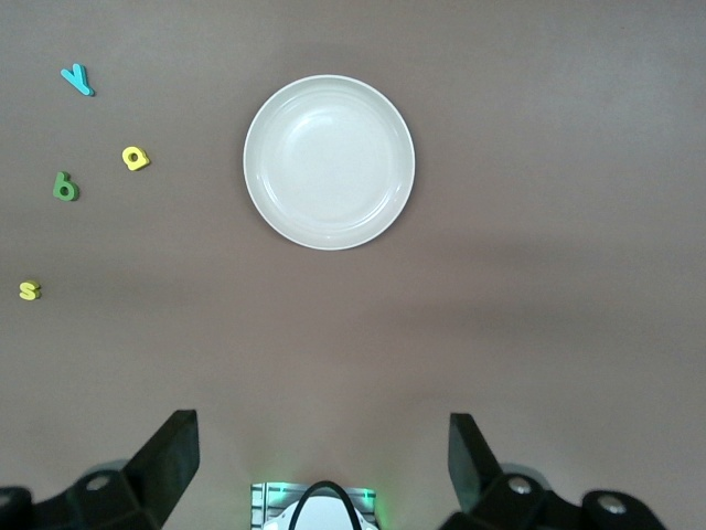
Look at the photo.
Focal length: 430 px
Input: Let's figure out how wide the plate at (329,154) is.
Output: 7.8 inches
